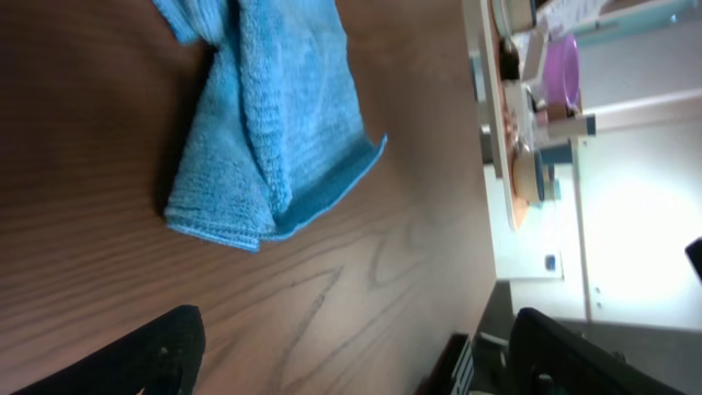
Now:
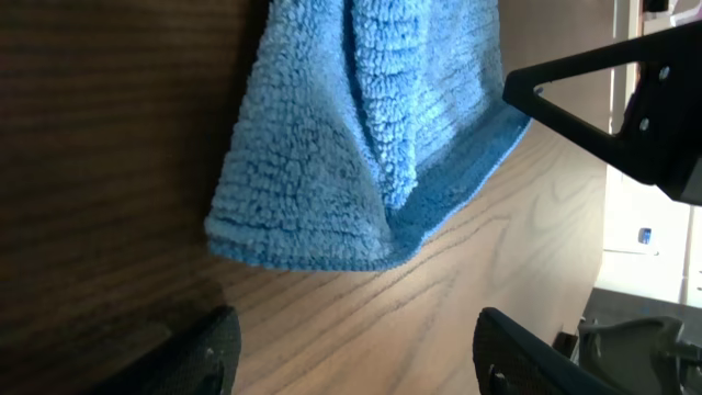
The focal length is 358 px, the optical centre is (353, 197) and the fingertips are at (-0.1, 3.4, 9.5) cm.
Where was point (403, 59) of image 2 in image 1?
[272, 126]
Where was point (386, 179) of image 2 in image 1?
[273, 194]
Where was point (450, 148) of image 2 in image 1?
[323, 178]
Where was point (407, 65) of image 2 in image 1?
[275, 128]
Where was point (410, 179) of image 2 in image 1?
[287, 193]
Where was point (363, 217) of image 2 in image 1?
[252, 209]
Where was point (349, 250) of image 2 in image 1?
[244, 224]
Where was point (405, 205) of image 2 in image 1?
[287, 210]
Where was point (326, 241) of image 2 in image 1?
[230, 218]
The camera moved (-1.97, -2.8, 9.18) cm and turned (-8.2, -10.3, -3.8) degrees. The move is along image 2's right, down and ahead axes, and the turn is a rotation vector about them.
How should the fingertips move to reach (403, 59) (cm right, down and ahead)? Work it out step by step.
Match in image 1: (272, 126)
Lens distortion: small
Corrected for the turn = (272, 126) rotated by (8.2, 10.3, 3.8) degrees = (342, 70)
Disparity in x = 342 - 403 = -61 px
Pixels from centre = 342 - 353 = -11 px
Depth = (focal length · move right - pixels from centre · move ahead) / disparity = (358 · (-1.97) - (-11) · 9.18) / (-61) = (-705.26 - (-100.98)) / (-61) = -604.28 / (-61) = 9.9 cm
Right of the camera = (x - centre x) · depth / focal length = (403 - 353) · 9.9 / 358 = 1.4 cm
Down from the camera = (y - centre y) · depth / focal length = (59 - 197) · 9.9 / 358 = -3.8 cm
Offset = (right, down, depth) - fingertips = (1.4, -3.8, 9.9) - (-0.1, 3.4, 9.5) = (1.5, -7.2, 0.4) cm
Is that point where the fingertips would close? no
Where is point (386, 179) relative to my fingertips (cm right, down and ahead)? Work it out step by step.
Match in image 1: (273, 194)
Lens distortion: small
Corrected for the turn = (273, 194) rotated by (8.2, 10.3, 3.8) degrees = (340, 140)
Disparity in x = 340 - 386 = -46 px
Pixels from centre = 340 - 353 = -13 px
Depth = (focal length · move right - pixels from centre · move ahead) / disparity = (358 · (-1.97) - (-13) · 9.18) / (-46) = (-705.26 - (-119.34)) / (-46) = -585.92 / (-46) = 12.7 cm
Right of the camera = (x - centre x) · depth / focal length = (386 - 353) · 12.7 / 358 = 1.2 cm
Down from the camera = (y - centre y) · depth / focal length = (179 - 197) · 12.7 / 358 = -0.6 cm
Offset = (right, down, depth) - fingertips = (1.2, -0.6, 12.7) - (-0.1, 3.4, 9.5) = (1.3, -4.0, 3.2) cm
Is that point where the fingertips would close? no
